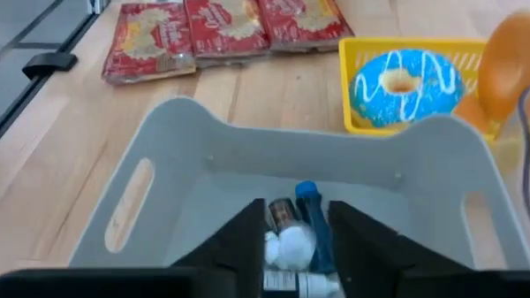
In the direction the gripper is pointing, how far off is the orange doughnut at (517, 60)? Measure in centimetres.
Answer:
Around 10.4cm.
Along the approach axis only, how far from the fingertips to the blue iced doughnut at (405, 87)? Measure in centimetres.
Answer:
Around 12.3cm.
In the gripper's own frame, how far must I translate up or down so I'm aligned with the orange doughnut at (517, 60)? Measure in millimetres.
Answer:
52mm up.
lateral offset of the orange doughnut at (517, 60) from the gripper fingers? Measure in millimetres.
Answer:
155mm to the right.
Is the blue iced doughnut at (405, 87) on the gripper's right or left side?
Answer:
Right.
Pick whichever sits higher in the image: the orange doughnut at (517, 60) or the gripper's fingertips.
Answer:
The orange doughnut at (517, 60).
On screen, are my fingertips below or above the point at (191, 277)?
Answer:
Above.
